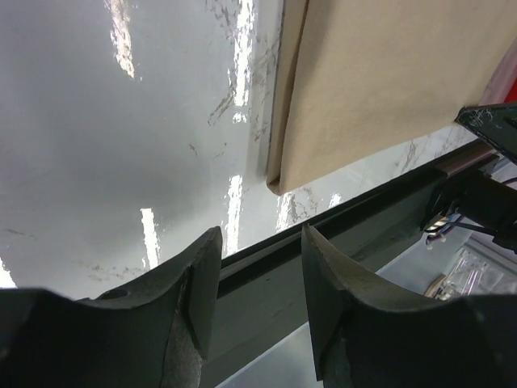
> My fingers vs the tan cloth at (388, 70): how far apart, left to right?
7.6 centimetres to the right
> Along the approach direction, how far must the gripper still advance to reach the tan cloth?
9.3 centimetres
